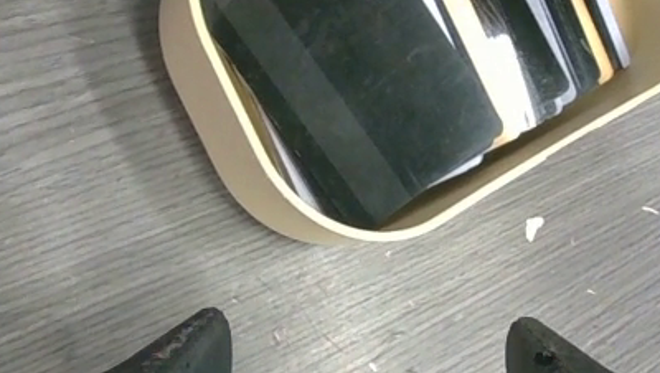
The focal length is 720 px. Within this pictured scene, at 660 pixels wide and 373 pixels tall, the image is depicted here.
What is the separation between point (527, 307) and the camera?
255 millimetres

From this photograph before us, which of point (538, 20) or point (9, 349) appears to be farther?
point (538, 20)

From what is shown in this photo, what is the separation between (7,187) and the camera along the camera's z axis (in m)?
0.19

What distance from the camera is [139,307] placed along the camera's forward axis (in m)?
0.20

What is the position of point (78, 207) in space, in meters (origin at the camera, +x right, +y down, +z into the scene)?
(-0.066, 0.006, 0.194)

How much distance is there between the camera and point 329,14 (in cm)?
19.9

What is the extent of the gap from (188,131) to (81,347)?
66 mm

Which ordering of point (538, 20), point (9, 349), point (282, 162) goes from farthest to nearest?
point (538, 20) → point (282, 162) → point (9, 349)

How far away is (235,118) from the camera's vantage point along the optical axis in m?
0.17

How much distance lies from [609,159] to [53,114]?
0.673 feet

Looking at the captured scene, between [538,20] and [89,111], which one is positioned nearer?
[89,111]

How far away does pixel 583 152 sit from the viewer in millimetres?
276

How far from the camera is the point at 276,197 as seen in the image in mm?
176

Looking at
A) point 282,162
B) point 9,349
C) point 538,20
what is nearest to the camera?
point 9,349

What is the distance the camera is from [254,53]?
19.9 cm

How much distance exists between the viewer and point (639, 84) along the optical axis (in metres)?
0.24

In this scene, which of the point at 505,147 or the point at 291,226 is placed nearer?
the point at 291,226

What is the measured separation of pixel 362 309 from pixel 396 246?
0.079 feet

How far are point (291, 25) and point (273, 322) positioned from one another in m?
0.09

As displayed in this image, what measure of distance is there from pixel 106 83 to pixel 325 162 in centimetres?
6.3

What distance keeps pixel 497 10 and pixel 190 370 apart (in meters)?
0.16

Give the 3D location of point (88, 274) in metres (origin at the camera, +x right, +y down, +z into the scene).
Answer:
(-0.064, 0.024, 0.192)

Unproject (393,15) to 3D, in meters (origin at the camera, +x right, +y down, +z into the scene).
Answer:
(0.018, -0.047, 0.200)
